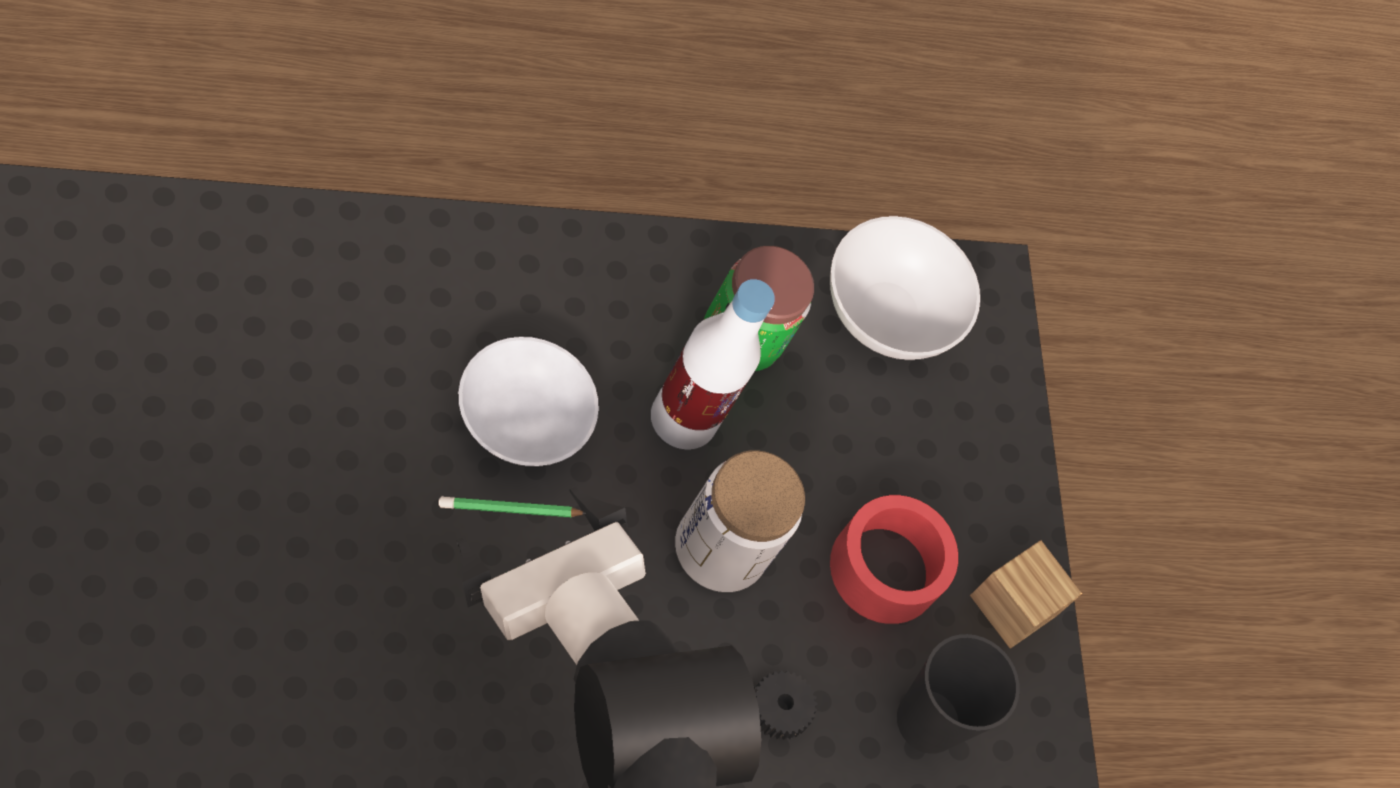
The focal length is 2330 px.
Operator: camera to pixel x=530, y=435 distance pls
Give it in m. No need to be exact.
Robot: 2.0 m
Operator: camera to the jar at x=740, y=521 distance pls
Give it in m. No need to be exact.
Robot: 1.9 m
Operator: camera to pixel x=514, y=439 distance pls
Give it in m. No need to be exact.
Robot: 2.0 m
Operator: camera to the bottle at x=712, y=370 distance pls
Give it in m. No need to be exact.
Robot: 1.9 m
Operator: camera to the cube at x=1025, y=594 distance pls
Give it in m. No need to be exact.
Robot: 2.0 m
